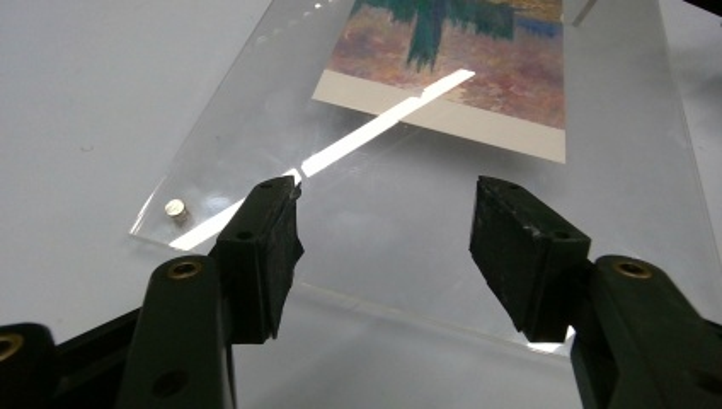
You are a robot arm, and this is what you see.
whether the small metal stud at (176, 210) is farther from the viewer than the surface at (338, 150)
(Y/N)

N

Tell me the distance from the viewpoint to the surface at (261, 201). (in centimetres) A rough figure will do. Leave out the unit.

9

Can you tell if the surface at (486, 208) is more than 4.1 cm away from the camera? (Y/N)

Y

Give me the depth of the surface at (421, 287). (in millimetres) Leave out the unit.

158

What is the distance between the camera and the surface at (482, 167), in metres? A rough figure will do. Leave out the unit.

0.21

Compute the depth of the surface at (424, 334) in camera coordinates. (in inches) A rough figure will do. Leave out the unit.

6

